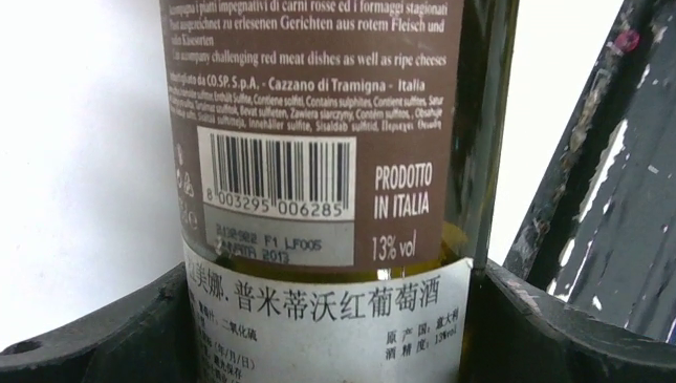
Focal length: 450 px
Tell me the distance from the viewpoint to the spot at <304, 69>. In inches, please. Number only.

2.8

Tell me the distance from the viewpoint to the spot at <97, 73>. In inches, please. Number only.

6.5

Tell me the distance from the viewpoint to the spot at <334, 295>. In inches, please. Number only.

3.2

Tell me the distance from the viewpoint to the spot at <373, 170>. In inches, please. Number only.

3.0

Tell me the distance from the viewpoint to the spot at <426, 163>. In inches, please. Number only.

3.1

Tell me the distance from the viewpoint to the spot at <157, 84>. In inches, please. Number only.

6.6

